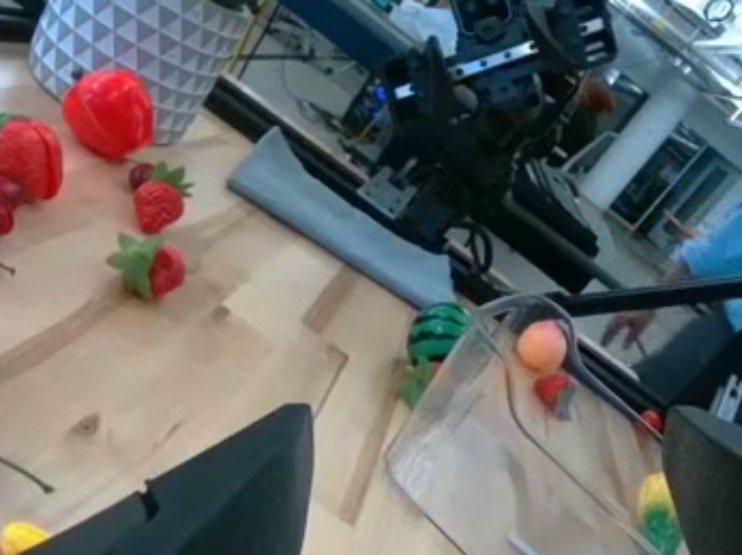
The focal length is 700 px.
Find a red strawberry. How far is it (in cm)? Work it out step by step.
Pixel: (149, 262)
Endpoints: (118, 251), (182, 283)
Apparent size = √((182 - 118)² + (283 - 251)²) = 72 px
Physical size ≈ 3.2 cm
Depth = focal length · physical size / apparent size = 700 · 3.2 / 72 = 31.1 cm
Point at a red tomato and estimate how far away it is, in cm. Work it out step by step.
Pixel: (106, 106)
Endpoints: (76, 133), (146, 92)
Apparent size = √((146 - 76)² + (133 - 92)²) = 81 px
Physical size ≈ 4.9 cm
Depth = focal length · physical size / apparent size = 700 · 4.9 / 81 = 42.3 cm
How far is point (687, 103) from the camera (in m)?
3.759
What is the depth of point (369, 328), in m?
0.417
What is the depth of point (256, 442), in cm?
8.9
